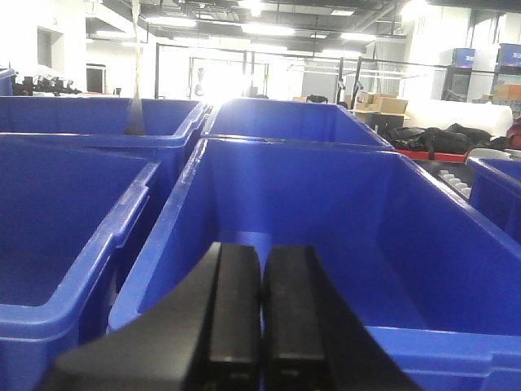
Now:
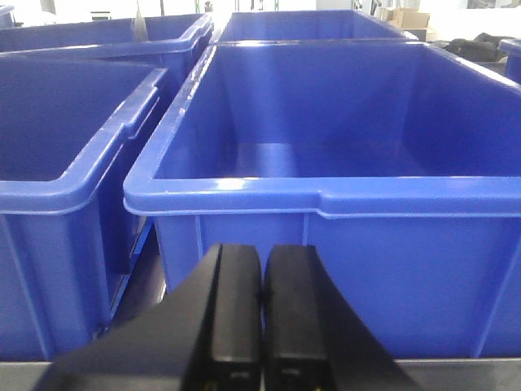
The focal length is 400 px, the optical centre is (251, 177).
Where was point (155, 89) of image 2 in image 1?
[146, 189]
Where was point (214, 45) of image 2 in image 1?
[205, 138]
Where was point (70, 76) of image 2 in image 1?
[64, 162]
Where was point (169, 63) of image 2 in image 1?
[162, 156]
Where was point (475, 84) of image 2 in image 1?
[443, 206]
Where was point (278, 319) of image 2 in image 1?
on the gripper
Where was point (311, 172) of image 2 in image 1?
hidden
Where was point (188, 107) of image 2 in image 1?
[176, 217]
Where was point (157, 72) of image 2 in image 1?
[149, 168]
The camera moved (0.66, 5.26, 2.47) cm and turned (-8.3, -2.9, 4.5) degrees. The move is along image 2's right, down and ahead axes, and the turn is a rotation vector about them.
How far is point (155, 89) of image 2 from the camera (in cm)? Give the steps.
Same point in image 1: (146, 189)
Lens distortion: small
With the camera's turn undone = (146, 189) rotated by (8.3, 2.9, -4.5) degrees = (166, 138)
Disparity in y = 138 - 89 = 49 px
Pixels from centre = 138 - 177 = -39 px
Depth = (focal length · move down - pixels from centre · move ahead) / disparity = (400 · 5.26 - (-39) · 2.47) / 49 = (2104 - (-96.33)) / 49 = 2200.33 / 49 = 44.9 cm
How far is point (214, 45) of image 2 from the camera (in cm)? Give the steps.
Same point in image 1: (205, 138)
Lens distortion: small
With the camera's turn undone = (205, 138) rotated by (8.3, 2.9, -4.5) degrees = (219, 82)
Disparity in y = 82 - 45 = 37 px
Pixels from centre = 82 - 177 = -95 px
Depth = (focal length · move down - pixels from centre · move ahead) / disparity = (400 · 5.26 - (-95) · 2.47) / 37 = (2104 - (-234.65)) / 37 = 2338.65 / 37 = 63.2 cm
